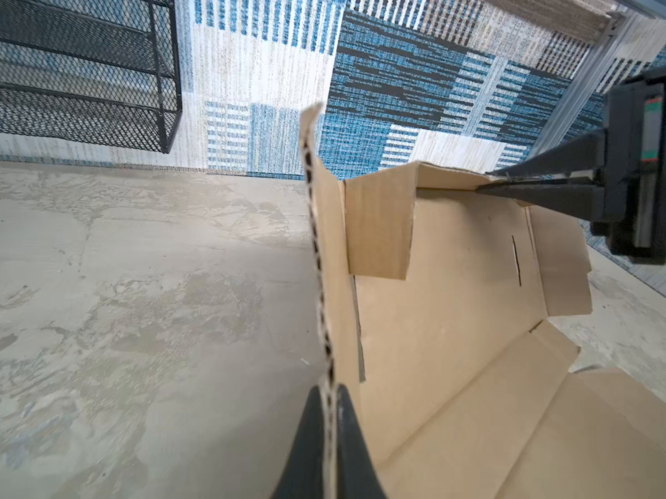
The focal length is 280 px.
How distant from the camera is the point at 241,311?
0.880 feet

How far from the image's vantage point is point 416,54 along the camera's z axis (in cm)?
48.5

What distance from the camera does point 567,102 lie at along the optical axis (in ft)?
2.086

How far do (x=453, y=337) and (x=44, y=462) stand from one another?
0.863 ft

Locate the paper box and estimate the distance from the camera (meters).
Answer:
(454, 329), 0.205 meters

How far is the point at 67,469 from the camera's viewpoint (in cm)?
16.1

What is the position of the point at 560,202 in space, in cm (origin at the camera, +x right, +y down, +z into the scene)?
(14.8, -2.9, 18.5)

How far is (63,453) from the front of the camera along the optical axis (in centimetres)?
16.5

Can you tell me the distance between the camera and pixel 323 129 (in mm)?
510

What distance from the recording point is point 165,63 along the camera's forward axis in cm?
34.3

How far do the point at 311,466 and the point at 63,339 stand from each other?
0.826ft

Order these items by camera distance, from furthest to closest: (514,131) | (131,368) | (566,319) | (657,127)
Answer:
(514,131), (566,319), (131,368), (657,127)

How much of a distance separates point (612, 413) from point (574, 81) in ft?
2.158

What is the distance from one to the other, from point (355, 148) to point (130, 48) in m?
0.371

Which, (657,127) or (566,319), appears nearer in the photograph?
(657,127)

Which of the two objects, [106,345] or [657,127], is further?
[106,345]

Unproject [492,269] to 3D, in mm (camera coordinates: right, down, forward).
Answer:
(136, 16, 243)

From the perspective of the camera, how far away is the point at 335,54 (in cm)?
44.6
